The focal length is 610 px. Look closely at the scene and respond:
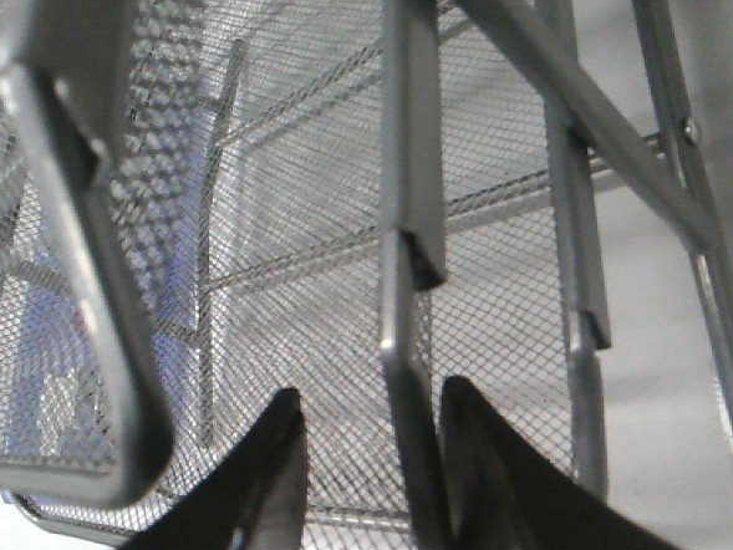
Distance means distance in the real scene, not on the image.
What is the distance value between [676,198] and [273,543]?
0.136 m

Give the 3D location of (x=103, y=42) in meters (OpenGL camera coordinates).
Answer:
(-0.026, 0.023, -0.062)

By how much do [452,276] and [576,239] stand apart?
114 millimetres

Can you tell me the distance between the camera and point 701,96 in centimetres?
20.2

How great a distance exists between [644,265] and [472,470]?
0.468 feet

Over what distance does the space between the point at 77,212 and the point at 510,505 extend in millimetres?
58

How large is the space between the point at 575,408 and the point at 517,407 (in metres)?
0.083

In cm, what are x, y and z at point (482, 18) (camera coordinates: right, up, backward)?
(2.1, 4.8, -11.3)

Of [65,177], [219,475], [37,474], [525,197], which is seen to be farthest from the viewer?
[525,197]

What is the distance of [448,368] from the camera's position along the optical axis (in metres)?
0.247

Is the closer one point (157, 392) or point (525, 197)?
point (157, 392)

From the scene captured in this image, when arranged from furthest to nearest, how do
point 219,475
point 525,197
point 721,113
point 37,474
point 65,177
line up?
point 525,197 > point 721,113 > point 37,474 > point 219,475 > point 65,177

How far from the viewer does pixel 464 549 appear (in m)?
0.095

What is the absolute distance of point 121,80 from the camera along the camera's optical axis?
63 mm

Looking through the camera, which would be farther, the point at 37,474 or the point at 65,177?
the point at 37,474

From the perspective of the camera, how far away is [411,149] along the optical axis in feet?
0.327

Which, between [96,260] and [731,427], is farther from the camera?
[731,427]

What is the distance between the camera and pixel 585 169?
0.146 m

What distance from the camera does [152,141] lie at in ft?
0.246

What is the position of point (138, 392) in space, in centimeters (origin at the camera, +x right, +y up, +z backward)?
(-2.6, -1.3, -7.1)

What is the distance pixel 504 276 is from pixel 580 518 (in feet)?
0.557

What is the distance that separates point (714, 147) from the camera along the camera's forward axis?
0.196 m

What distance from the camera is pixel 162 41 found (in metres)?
0.076
